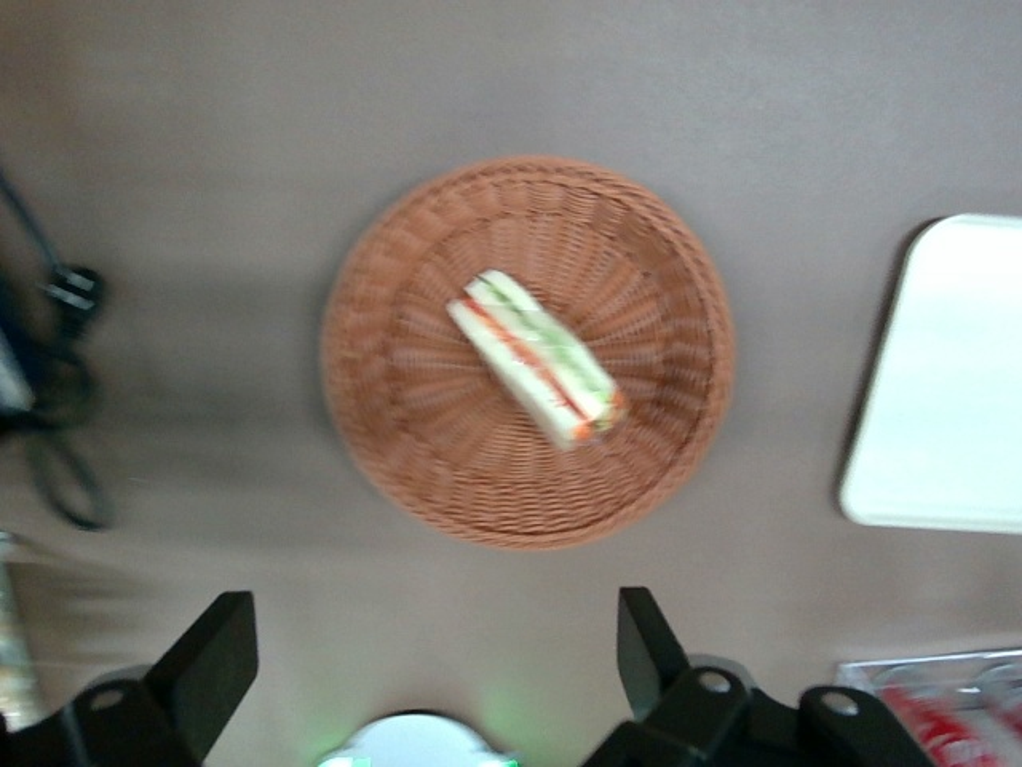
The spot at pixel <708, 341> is 49 mm above the table.
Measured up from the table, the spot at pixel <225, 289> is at 0 mm.
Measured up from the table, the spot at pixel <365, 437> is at 45 mm.
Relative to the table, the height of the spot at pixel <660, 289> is 18 mm.
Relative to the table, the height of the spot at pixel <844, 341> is 0 mm.
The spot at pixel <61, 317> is 23 mm above the table.
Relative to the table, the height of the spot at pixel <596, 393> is 107 mm.
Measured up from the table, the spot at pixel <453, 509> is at 44 mm.
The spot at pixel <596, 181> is 51 mm above the table.
